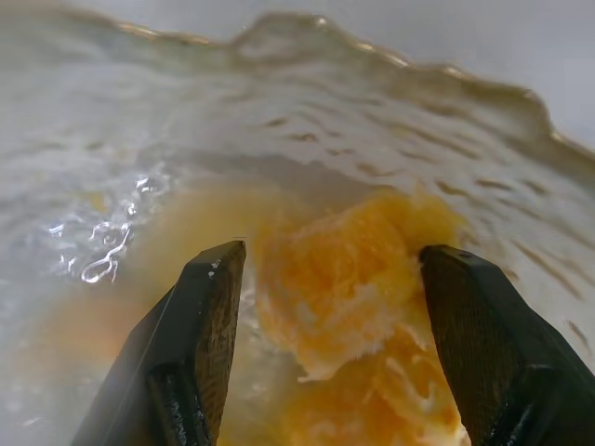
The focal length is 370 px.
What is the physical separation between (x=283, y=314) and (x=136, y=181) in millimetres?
67

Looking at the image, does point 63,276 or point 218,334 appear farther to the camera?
point 63,276

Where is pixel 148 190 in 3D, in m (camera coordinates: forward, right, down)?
(0.121, -0.049, -0.011)

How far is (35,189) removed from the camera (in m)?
0.12

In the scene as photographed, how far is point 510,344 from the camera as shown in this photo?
0.203 feet

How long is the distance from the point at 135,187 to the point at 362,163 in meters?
0.07

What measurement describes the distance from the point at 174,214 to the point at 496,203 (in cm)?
9.8

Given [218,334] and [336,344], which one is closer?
[218,334]

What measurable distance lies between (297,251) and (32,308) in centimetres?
9.7

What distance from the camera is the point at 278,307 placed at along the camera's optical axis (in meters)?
0.10

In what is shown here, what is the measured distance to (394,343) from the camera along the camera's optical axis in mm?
95

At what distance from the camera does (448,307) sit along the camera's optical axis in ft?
0.28

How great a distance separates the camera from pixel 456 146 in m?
0.09

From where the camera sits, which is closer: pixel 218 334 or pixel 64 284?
pixel 218 334

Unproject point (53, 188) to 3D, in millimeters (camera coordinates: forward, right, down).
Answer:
(122, -82, -12)

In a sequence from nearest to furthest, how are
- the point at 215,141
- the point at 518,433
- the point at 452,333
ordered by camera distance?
1. the point at 518,433
2. the point at 452,333
3. the point at 215,141

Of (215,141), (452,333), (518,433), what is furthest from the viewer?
(215,141)

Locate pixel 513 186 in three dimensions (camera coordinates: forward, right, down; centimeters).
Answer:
(9.4, 5.7, -1.0)

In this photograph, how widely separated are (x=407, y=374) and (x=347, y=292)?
0.03 metres

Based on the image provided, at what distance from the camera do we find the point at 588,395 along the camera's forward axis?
0.182 ft

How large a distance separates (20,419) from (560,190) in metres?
0.18

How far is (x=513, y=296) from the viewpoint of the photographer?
7.0cm

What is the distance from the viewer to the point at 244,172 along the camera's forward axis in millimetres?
117
